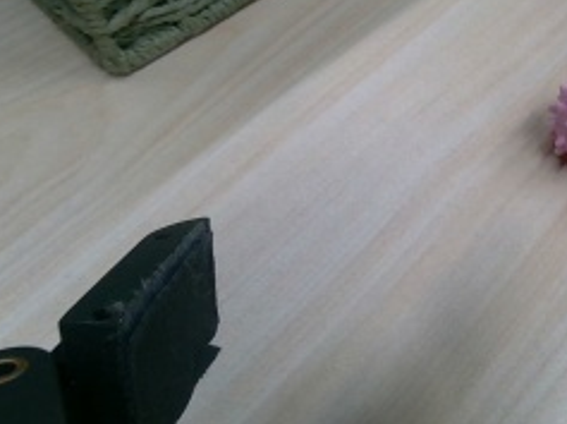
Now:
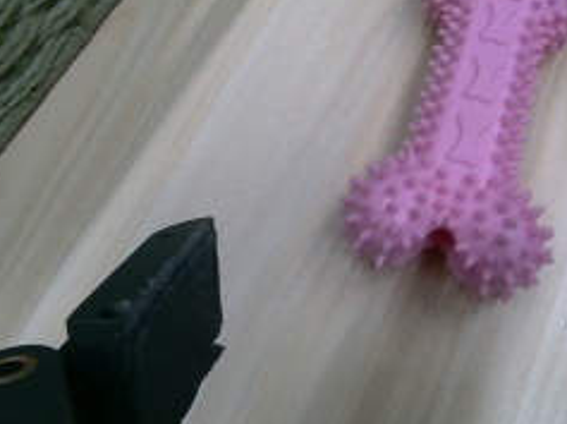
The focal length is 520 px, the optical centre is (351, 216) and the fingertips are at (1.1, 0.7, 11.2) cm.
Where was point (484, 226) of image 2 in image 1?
out of view
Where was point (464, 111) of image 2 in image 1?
out of view
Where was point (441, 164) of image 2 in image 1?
out of view
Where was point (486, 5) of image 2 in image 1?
out of view
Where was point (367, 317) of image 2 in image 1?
[546, 207]
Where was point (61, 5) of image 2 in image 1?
out of view
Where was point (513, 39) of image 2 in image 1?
out of view
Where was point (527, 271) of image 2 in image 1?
out of view
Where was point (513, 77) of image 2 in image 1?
out of view
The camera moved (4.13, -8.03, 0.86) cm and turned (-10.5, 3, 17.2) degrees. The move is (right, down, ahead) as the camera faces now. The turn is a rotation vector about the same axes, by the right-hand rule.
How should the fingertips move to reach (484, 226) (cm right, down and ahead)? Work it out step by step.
Same point in image 1: out of view, so can't triangulate
Estimated depth ≈ 13.2 cm
Right of the camera = (x − centre x) × depth / focal length = (484 − 351) × 13.2 / 520 = 3.4 cm
Down from the camera = (y − centre y) × depth / focal length = (226 − 216) × 13.2 / 520 = 0.3 cm
Offset = (right, down, depth) − fingertips = (3.4, 0.3, 13.2) − (1.1, 0.7, 11.2) = (2.3, -0.4, 2.0) cm
Between the fingers? no
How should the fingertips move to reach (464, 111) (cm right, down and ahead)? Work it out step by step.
Same point in image 1: out of view, so can't triangulate
Estimated depth ≈ 14.5 cm
Right of the camera = (x − centre x) × depth / focal length = (464 − 351) × 14.5 / 520 = 3.2 cm
Down from the camera = (y − centre y) × depth / focal length = (111 − 216) × 14.5 / 520 = -2.9 cm
Offset = (right, down, depth) − fingertips = (3.2, -2.9, 14.5) − (1.1, 0.7, 11.2) = (2.1, -3.6, 3.3) cm
Between the fingers? no
